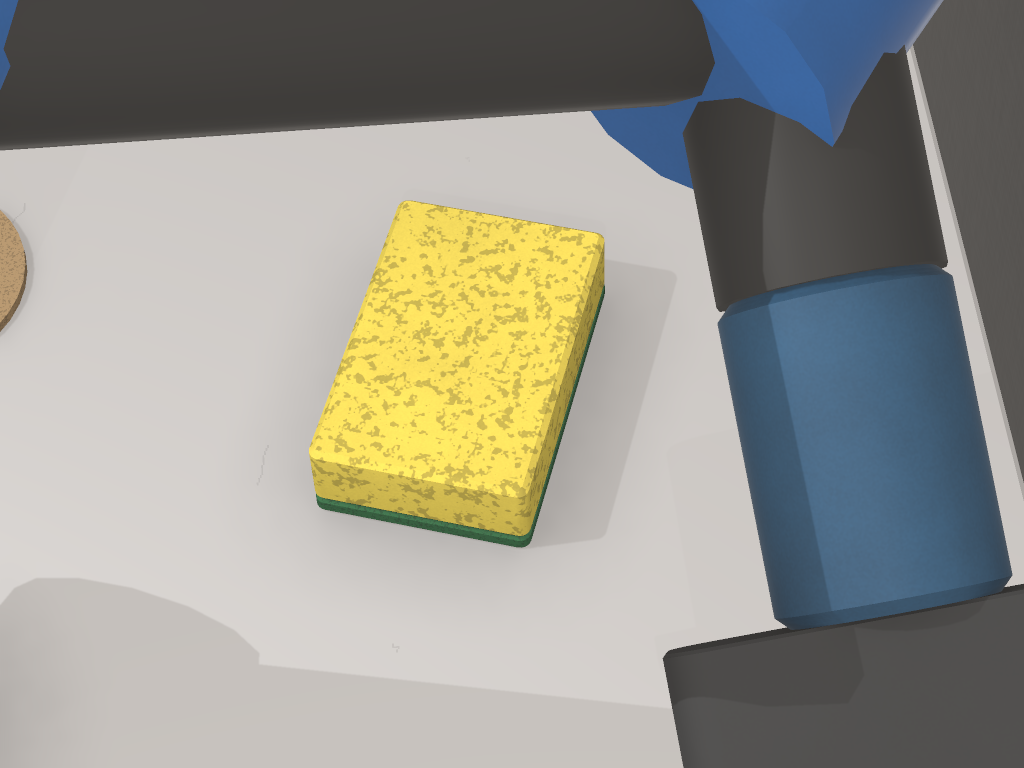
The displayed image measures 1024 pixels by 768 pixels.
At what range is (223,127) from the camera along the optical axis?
52.6 cm

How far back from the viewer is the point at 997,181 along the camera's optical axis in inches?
65.17

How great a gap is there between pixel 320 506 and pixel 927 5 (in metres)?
0.36

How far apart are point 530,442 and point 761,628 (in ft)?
0.31

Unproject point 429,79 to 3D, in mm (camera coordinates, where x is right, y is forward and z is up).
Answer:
(-17, 534, 61)

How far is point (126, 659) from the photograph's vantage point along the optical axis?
85.1cm

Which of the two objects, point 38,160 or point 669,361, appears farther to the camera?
point 38,160

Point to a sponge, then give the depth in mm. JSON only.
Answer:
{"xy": [460, 373], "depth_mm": 875}

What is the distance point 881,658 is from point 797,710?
0.02 metres

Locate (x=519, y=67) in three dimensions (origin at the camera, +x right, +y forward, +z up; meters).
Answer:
(0.002, 0.542, 0.065)

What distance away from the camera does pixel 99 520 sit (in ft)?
2.90

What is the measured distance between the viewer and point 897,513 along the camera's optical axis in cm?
55.8

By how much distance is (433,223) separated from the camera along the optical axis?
914 millimetres

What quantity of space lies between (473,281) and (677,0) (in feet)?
1.16

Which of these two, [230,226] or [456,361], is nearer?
[456,361]

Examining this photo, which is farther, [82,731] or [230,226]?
[230,226]

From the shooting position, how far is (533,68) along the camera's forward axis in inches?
21.42

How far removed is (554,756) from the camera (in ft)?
2.71
